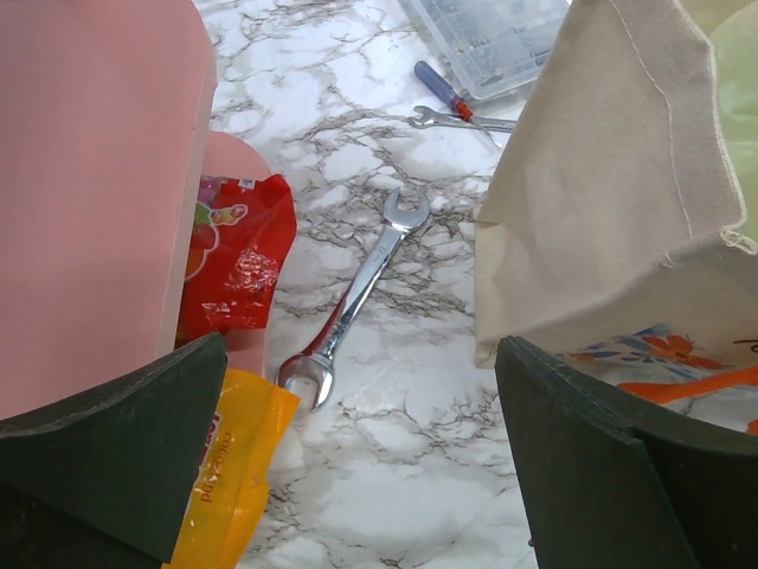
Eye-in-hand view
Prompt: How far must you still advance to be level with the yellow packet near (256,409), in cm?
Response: Looks like 5.9 cm.

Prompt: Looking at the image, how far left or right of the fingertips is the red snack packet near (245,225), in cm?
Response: Should be 9.5 cm left.

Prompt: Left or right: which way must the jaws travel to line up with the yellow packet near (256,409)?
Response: Left, as far as I can tell.

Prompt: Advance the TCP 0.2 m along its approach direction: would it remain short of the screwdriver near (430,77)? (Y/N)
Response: Y

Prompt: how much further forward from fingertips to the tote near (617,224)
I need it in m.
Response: Around 0.075 m to go.

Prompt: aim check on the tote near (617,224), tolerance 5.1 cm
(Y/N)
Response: N

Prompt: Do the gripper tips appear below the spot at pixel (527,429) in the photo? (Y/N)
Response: N.

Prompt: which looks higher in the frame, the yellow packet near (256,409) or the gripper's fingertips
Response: In the frame, the gripper's fingertips appear higher than the yellow packet near (256,409).

